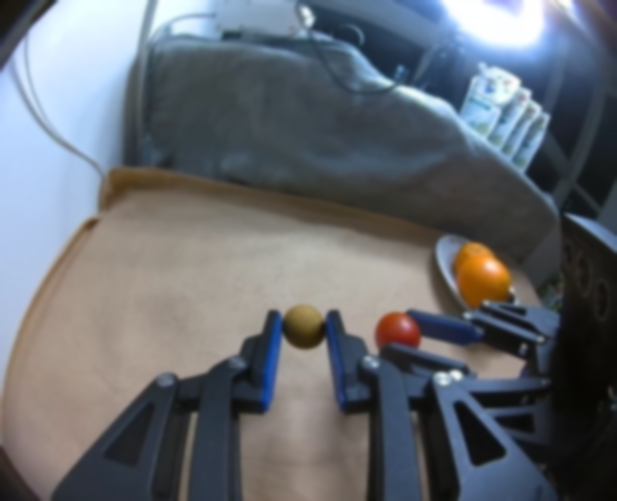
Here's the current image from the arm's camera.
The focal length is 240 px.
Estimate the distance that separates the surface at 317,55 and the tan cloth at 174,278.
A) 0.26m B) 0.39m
A)
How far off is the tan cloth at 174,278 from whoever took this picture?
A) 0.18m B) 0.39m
A)
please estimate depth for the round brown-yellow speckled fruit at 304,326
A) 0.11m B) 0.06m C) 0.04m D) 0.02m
A)
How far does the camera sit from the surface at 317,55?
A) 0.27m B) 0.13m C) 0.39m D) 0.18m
D)
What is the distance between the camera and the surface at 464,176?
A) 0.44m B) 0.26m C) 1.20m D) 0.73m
B)
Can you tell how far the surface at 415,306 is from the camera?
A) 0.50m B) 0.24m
B)
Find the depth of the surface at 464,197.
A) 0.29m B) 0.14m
A)
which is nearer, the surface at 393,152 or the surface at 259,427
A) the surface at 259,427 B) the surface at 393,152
A)
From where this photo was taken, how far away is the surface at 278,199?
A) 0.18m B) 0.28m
B)
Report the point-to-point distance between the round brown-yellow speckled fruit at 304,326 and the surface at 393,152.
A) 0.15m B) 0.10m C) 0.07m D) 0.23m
D)
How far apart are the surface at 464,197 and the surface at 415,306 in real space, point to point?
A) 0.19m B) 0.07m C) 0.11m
A)
